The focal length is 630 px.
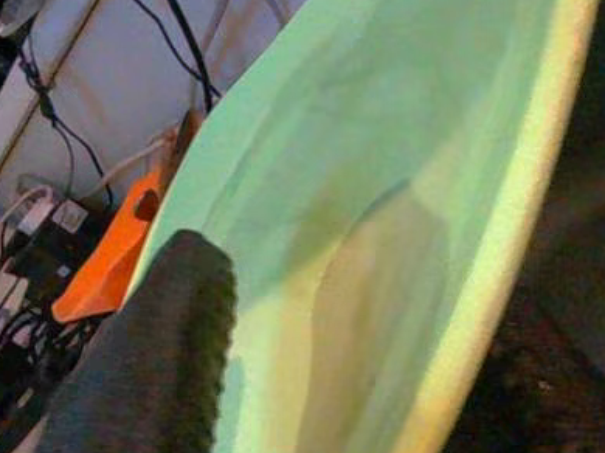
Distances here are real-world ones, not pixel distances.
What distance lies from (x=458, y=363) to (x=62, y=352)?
0.648m

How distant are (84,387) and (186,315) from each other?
0.014m

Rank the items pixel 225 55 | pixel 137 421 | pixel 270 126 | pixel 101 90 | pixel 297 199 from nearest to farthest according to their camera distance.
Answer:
pixel 137 421
pixel 297 199
pixel 270 126
pixel 225 55
pixel 101 90

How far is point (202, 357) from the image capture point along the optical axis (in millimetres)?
71

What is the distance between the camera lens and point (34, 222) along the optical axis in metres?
0.763

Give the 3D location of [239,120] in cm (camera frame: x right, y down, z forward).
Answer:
(-2.3, -3.8, 22.0)

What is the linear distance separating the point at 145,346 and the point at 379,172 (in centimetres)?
8.5

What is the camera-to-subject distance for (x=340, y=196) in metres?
0.155

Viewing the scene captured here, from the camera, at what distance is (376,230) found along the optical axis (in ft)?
0.440

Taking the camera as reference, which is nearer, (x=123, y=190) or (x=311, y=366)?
(x=311, y=366)

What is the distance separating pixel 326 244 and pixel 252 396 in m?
0.040

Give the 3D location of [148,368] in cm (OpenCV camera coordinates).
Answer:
(-1.7, 1.5, 6.6)

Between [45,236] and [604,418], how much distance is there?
30.45 inches

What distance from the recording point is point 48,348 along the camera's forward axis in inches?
25.52

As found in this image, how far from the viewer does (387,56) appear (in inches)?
6.03

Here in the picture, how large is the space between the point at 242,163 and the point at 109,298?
0.993 feet

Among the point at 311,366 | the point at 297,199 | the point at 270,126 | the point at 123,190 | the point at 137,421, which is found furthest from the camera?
the point at 123,190

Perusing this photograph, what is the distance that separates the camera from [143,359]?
6.7 centimetres

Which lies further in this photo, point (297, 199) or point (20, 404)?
point (20, 404)

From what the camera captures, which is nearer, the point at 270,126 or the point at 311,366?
the point at 311,366

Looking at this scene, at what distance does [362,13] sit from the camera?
0.168 m

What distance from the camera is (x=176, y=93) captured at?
618 millimetres

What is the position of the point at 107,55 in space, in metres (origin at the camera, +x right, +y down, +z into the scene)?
(-0.196, -0.173, 0.605)
